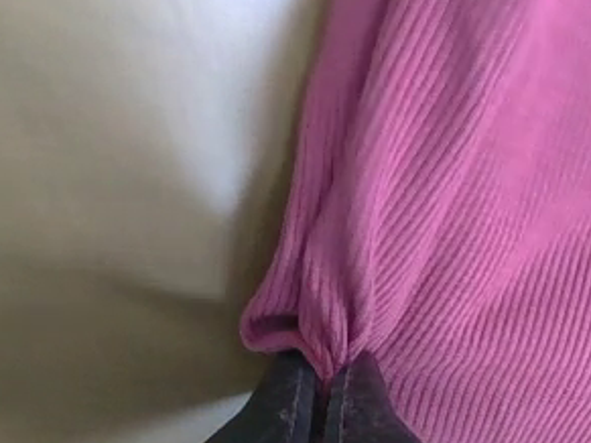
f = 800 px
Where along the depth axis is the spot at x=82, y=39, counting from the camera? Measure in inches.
Around 4.6 inches.
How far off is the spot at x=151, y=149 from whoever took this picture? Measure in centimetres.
12.6 centimetres.
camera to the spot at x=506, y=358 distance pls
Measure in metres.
The depth is 0.153 metres.
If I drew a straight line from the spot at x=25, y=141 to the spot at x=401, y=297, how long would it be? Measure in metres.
Straight line: 0.067 metres.
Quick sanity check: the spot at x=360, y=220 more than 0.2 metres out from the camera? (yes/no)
no
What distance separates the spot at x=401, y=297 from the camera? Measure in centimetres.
14.1 centimetres or so.
